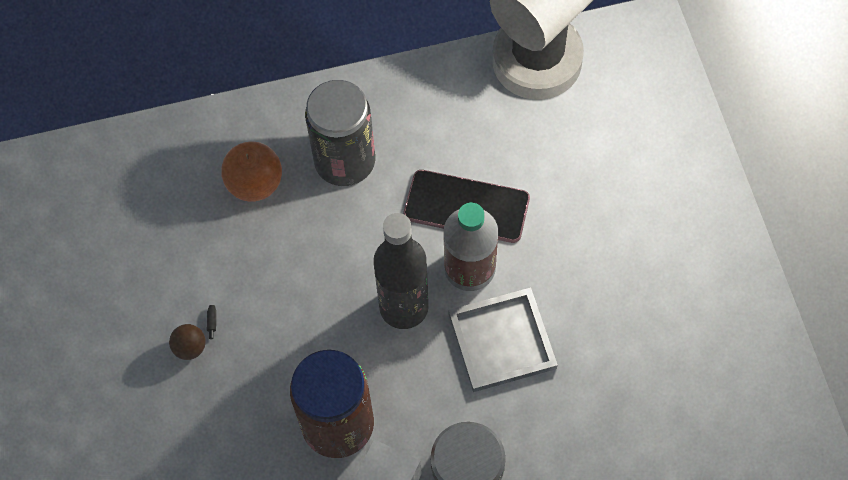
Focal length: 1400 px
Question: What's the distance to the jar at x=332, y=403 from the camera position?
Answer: about 1.5 m

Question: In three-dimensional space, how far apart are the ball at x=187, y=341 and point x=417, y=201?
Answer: about 0.3 m

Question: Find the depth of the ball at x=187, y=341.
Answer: about 1.6 m

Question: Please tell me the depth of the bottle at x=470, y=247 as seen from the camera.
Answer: about 1.6 m

